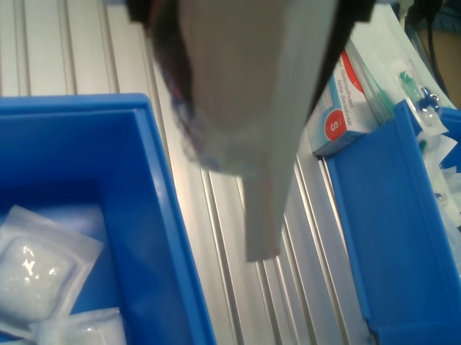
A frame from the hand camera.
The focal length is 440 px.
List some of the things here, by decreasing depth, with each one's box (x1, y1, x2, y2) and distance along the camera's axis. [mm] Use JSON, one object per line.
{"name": "blue plastic bin", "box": [328, 103, 461, 345], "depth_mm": 425}
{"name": "blue plastic bin", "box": [0, 95, 215, 345], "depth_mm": 344}
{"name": "white gauze packet", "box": [0, 206, 103, 339], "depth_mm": 309}
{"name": "white gauze packet", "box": [30, 308, 127, 345], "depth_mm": 309}

